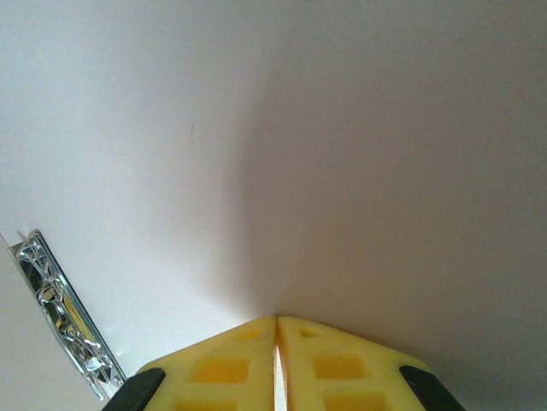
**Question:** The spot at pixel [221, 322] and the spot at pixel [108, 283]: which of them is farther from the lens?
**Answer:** The spot at pixel [108, 283].

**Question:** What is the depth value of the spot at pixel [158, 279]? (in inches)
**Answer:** 5 inches.

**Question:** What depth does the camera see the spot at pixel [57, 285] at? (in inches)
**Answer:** 7 inches.

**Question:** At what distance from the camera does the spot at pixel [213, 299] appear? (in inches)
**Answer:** 4 inches.

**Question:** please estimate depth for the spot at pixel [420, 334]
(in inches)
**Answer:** 3 inches.

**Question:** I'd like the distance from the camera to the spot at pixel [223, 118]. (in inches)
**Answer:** 3 inches.

